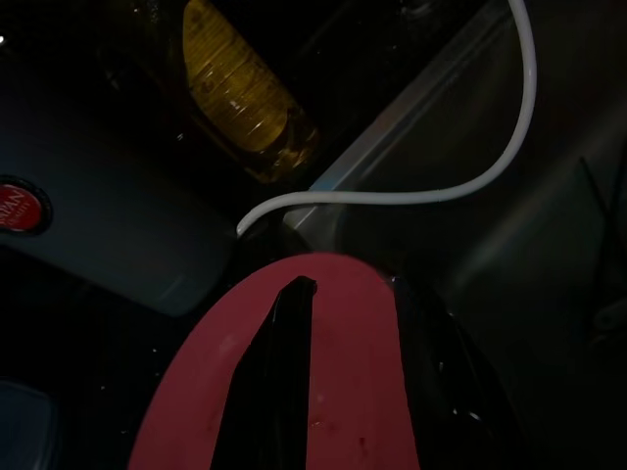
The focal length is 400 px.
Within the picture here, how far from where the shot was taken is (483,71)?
37.4 centimetres

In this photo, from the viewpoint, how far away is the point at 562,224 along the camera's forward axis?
421 mm

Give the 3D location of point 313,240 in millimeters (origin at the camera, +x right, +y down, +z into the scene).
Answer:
(-3, 6, 360)

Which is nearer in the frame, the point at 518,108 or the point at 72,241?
the point at 72,241

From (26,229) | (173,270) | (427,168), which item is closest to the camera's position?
(26,229)

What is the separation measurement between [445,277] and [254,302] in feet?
0.791

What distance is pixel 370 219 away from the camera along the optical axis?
0.365 metres

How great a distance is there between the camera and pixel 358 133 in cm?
37.7

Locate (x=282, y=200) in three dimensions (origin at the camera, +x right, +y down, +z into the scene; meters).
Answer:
(-0.032, -0.030, 0.363)

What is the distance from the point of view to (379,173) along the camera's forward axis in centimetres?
37.7

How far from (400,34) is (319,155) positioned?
0.510 ft

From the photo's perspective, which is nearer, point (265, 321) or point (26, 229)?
point (265, 321)

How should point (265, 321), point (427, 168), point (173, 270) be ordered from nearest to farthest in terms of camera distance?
point (265, 321) → point (173, 270) → point (427, 168)

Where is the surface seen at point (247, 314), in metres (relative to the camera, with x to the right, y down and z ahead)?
(-0.050, 0.058, 0.282)

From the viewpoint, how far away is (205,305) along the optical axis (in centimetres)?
35.3

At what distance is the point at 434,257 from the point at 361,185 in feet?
0.398

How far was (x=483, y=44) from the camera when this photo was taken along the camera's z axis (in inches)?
14.55

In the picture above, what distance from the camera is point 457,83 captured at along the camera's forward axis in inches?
14.66

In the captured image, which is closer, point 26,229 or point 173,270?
point 26,229

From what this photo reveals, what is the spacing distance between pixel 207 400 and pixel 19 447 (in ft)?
0.746

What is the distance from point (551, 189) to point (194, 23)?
396mm

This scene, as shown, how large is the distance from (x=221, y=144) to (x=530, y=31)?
0.296m

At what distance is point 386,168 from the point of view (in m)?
0.378
